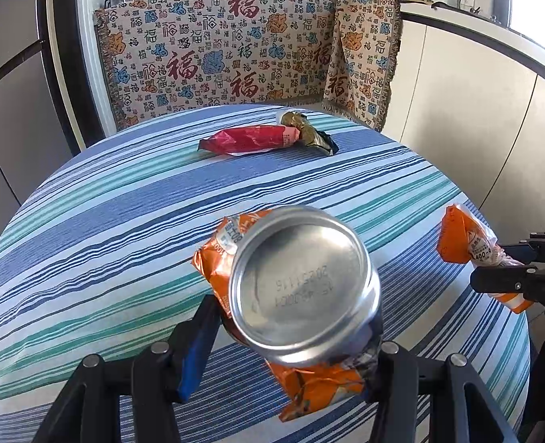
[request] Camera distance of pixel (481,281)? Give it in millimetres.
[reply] 118 millimetres
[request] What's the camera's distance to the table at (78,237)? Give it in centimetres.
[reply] 19.5 centimetres
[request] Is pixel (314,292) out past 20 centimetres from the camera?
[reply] No
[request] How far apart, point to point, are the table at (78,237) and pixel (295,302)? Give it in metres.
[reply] 0.237 metres
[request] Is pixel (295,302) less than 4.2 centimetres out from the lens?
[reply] No
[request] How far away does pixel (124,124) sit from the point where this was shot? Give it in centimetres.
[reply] 80.4 centimetres
